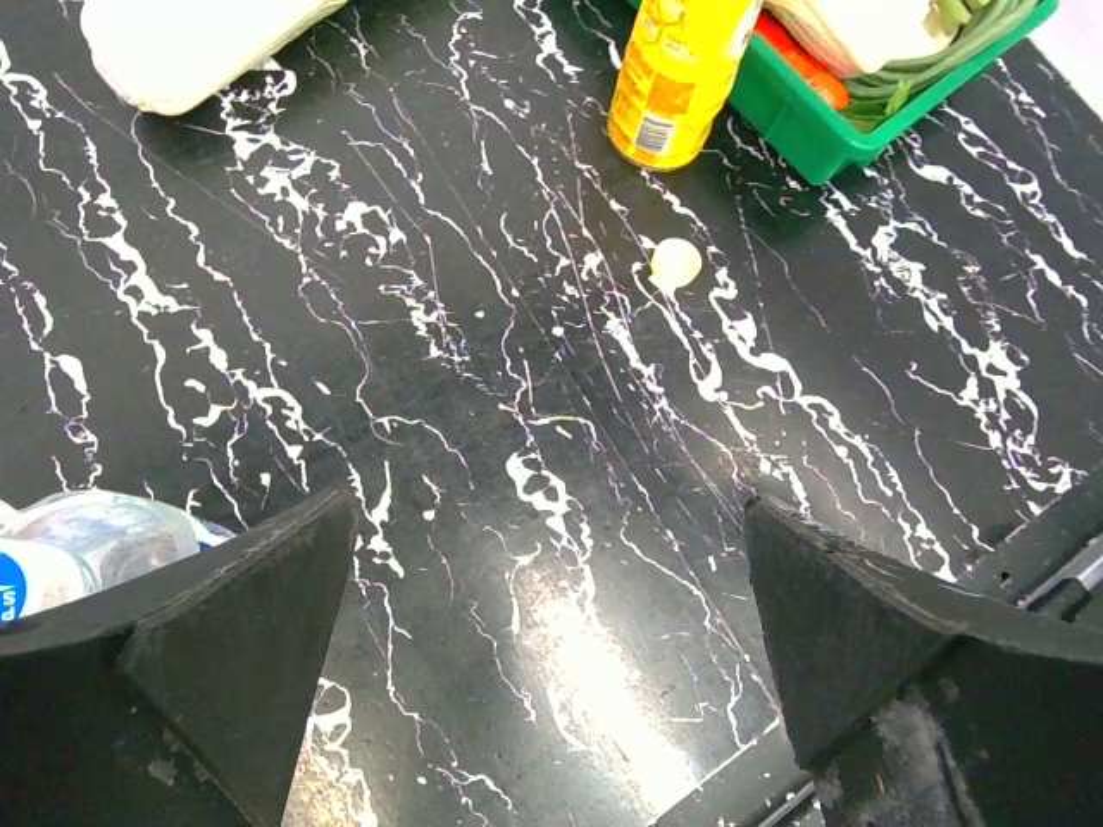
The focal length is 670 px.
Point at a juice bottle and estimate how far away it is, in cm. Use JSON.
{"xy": [686, 43], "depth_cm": 36.7}
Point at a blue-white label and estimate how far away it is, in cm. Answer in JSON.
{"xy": [12, 581], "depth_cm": 15.7}
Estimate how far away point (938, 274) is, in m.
0.48
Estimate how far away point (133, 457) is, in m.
0.36
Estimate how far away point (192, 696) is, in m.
0.09
